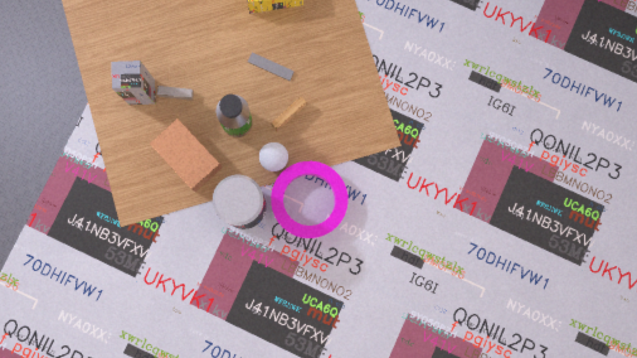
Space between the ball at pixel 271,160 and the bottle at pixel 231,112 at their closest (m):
0.03
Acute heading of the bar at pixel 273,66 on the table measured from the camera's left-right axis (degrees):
24
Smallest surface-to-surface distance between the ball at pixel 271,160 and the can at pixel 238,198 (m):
0.03
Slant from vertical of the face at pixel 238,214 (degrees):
89
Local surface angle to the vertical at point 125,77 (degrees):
90
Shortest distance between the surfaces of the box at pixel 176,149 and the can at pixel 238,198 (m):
0.03
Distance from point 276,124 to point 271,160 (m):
0.06
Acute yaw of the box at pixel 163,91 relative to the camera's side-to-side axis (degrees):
6
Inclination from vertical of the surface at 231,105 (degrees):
90
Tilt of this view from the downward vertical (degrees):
8
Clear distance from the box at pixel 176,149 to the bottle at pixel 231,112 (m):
0.04
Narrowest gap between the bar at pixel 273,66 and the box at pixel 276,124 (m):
0.03
